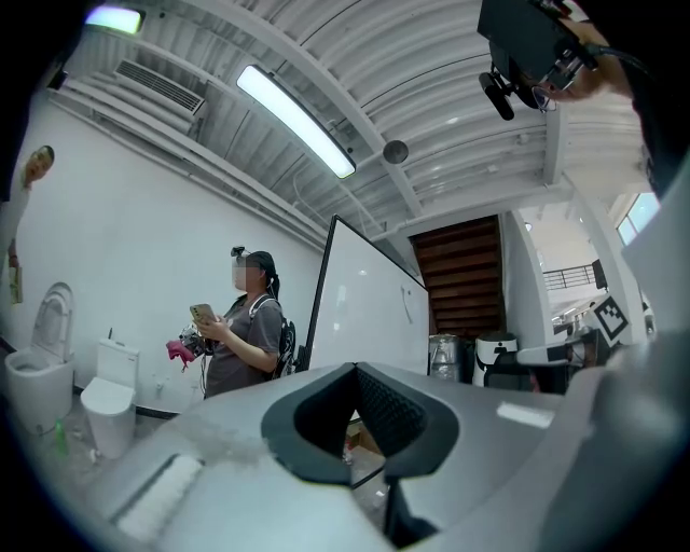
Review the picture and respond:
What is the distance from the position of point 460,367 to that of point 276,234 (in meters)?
3.172

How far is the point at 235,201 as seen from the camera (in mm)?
1675

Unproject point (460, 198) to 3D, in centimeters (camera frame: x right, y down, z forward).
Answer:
(125.8, -88.7, 149.9)

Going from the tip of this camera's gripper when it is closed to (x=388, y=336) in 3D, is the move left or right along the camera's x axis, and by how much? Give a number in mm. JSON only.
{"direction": "right", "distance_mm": 215}

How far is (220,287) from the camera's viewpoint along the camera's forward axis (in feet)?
5.102

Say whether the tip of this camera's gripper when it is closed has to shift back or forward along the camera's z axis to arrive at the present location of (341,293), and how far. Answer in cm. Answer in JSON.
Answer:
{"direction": "forward", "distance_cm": 55.4}

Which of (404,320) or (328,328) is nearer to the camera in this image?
(328,328)

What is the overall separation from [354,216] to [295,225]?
814mm

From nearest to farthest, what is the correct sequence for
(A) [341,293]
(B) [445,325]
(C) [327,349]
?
(C) [327,349]
(A) [341,293]
(B) [445,325]

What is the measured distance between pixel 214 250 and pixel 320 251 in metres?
1.518

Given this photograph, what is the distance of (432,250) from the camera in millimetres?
2105

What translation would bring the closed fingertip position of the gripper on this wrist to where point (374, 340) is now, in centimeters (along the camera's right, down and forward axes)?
(12.3, 25.3, 65.6)

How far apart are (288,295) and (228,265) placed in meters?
0.833

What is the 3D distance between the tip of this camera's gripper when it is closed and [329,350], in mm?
514

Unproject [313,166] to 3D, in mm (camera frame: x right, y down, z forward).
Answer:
(-396, -1269, 1614)

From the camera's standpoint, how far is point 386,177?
5.250 feet

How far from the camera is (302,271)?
2.283m

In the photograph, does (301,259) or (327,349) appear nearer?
(327,349)

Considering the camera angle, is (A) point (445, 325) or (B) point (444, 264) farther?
(A) point (445, 325)

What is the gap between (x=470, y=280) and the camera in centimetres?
199.3

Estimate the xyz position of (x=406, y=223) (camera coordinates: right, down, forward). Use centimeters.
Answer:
(71.0, -65.9, 184.6)

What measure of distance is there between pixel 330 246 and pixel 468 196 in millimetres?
1773

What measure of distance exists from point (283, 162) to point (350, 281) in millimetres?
1798

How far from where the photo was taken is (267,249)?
1.989 meters

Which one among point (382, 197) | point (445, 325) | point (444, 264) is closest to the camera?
point (382, 197)

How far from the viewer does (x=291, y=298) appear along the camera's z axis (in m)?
2.082

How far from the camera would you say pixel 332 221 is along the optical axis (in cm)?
71.0
